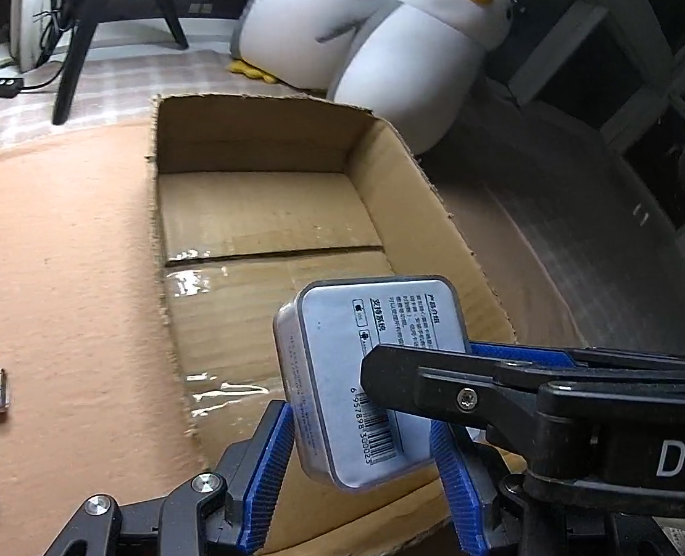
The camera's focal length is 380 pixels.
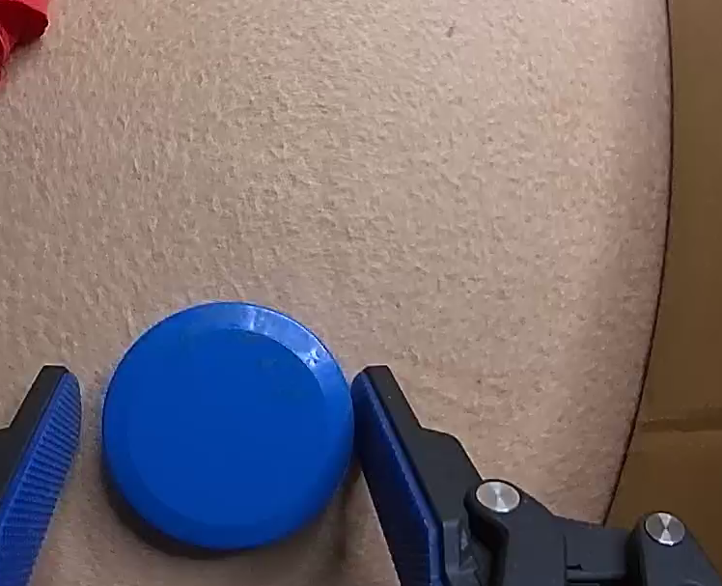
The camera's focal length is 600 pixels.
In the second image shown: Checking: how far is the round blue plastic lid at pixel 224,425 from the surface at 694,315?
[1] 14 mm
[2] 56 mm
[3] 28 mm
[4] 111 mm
4
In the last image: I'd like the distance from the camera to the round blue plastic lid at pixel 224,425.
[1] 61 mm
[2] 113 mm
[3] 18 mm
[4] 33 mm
2
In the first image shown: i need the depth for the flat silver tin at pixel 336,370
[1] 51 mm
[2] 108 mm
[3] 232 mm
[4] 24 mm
2
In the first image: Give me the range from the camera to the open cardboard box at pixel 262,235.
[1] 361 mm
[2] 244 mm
2
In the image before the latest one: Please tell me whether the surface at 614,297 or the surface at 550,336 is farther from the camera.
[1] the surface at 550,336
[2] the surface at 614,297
2
